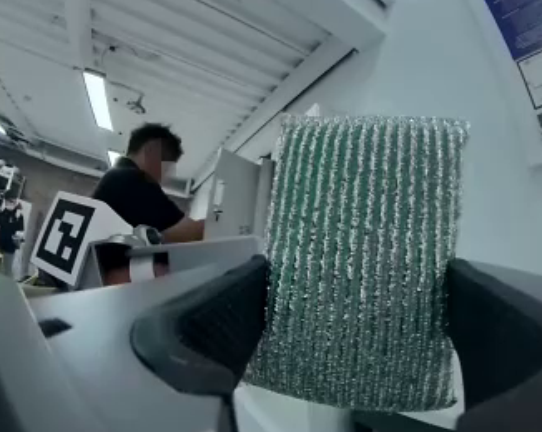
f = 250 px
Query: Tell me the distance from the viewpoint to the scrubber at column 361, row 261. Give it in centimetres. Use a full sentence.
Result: The scrubber at column 361, row 261 is at a depth of 9 cm.
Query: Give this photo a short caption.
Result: Gripper holding a shiny green scrubber
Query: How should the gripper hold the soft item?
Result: Gently but firmly, by its sides
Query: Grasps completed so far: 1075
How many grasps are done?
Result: 1075 grasps
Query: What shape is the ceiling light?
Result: A long, thin rectangle
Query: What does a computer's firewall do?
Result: Filters network traffic
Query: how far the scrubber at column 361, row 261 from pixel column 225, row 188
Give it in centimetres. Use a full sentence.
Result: From the scrubber at column 361, row 261 to pixel column 225, row 188 it is 106 cm.
